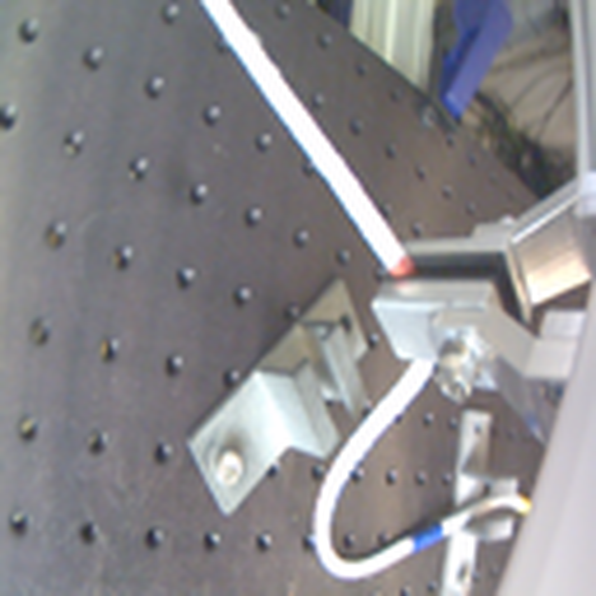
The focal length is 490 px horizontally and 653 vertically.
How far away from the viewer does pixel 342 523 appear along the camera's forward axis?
0.727ft

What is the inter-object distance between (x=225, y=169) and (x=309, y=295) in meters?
0.056

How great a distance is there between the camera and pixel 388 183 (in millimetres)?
245

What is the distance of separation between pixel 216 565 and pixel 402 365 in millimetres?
122

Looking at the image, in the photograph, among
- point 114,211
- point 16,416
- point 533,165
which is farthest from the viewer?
point 533,165

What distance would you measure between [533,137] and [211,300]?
1.913 metres

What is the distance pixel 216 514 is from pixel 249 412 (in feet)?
0.109

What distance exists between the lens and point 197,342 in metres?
0.181

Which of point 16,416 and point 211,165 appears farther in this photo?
point 211,165

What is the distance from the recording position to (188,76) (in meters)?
0.180

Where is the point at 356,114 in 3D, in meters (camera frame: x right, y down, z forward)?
(0.031, -0.067, 0.233)

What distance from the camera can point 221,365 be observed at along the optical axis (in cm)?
18.7

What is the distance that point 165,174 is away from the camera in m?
0.174

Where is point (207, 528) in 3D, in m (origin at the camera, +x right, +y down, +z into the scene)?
(-0.034, 0.068, 0.181)

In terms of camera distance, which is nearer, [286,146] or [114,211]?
[114,211]

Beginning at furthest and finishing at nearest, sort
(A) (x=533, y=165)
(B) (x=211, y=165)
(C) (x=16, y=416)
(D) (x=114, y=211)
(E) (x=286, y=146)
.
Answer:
(A) (x=533, y=165)
(E) (x=286, y=146)
(B) (x=211, y=165)
(D) (x=114, y=211)
(C) (x=16, y=416)

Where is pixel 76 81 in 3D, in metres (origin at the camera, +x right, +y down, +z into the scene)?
(-0.076, -0.057, 0.154)

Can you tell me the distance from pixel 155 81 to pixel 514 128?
186.2cm

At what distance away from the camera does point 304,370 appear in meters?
0.175

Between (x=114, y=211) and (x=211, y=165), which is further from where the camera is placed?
(x=211, y=165)

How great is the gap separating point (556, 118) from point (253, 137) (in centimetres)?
173.2

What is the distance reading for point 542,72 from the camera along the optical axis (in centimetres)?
137.0

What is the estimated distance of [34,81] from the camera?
0.477ft
